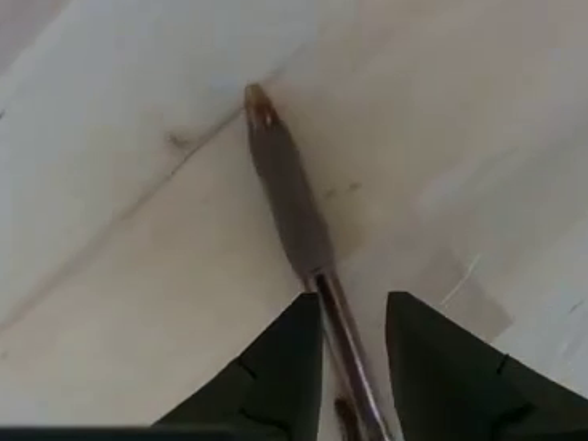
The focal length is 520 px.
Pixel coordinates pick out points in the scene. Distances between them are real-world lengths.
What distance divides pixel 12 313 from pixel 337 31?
0.367 feet

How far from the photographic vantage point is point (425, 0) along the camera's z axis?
126 millimetres

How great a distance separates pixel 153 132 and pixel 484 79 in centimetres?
8.4

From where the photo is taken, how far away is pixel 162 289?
138 mm

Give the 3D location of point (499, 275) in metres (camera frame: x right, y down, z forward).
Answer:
(0.054, 0.014, 0.135)

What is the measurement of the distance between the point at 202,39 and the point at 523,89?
0.080m

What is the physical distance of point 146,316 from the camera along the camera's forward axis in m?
0.139

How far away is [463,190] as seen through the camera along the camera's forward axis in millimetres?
132

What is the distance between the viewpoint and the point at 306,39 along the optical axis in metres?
0.128

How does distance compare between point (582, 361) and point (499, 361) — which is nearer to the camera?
point (499, 361)

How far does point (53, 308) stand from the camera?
140 mm

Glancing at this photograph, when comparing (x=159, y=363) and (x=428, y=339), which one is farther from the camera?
(x=159, y=363)

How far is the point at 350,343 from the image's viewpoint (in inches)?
5.28

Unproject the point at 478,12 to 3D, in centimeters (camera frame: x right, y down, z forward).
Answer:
(4.5, -5.1, 12.6)

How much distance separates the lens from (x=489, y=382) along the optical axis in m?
0.068

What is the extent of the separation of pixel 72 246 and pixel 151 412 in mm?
50

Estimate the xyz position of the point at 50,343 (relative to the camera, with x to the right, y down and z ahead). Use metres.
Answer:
(-0.065, 0.033, 0.141)

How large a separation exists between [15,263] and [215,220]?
0.178ft

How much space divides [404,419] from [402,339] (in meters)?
0.015

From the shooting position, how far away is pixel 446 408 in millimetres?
74

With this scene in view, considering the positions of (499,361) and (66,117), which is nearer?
(499,361)
